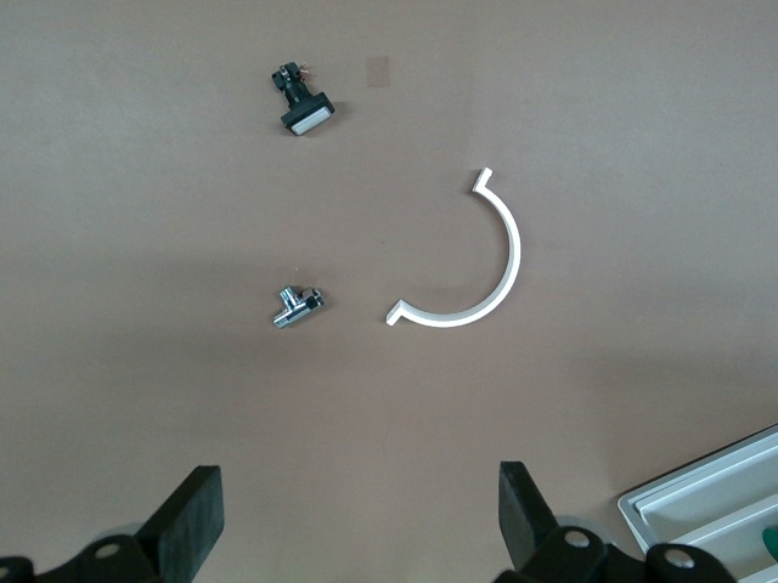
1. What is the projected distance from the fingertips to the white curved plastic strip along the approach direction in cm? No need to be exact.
35 cm
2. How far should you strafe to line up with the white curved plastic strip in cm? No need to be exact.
Right: 2 cm
